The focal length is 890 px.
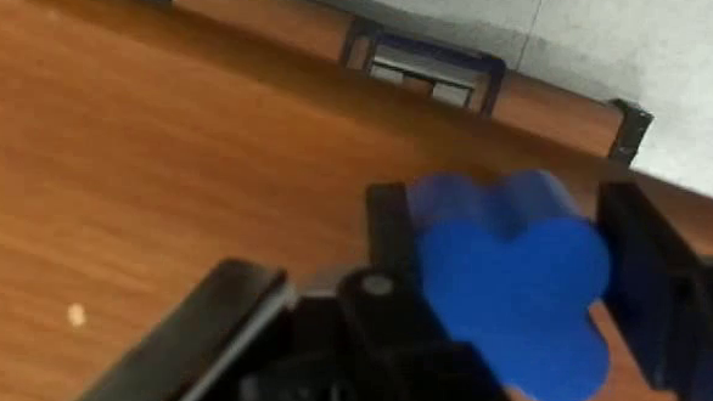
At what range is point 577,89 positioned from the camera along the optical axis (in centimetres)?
96.2

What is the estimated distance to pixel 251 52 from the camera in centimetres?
21.2

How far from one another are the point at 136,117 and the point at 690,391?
0.490 ft

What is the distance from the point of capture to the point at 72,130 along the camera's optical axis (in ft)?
0.702

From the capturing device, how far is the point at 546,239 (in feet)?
0.488

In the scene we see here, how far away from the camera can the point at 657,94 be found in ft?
3.140

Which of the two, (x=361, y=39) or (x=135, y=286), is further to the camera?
(x=361, y=39)

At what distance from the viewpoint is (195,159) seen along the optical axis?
0.215m

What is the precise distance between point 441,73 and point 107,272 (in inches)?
27.67

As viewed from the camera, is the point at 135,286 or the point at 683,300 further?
the point at 135,286

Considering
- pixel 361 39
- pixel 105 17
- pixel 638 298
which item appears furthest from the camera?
pixel 361 39

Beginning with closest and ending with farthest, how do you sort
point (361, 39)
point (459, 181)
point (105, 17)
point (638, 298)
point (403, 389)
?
point (403, 389), point (638, 298), point (459, 181), point (105, 17), point (361, 39)

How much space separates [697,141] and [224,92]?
86.2 centimetres

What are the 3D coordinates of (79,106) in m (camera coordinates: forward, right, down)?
(0.212, -0.066, -0.023)

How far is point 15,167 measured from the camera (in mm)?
217

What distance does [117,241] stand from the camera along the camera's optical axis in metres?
0.222

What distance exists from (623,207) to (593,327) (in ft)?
0.080

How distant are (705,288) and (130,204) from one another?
141mm

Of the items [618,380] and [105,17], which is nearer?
[618,380]

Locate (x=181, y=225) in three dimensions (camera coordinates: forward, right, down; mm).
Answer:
(220, -43, 6)

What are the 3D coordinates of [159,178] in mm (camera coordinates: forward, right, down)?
(217, -48, -6)

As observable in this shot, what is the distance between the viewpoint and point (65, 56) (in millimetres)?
209

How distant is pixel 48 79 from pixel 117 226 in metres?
0.039
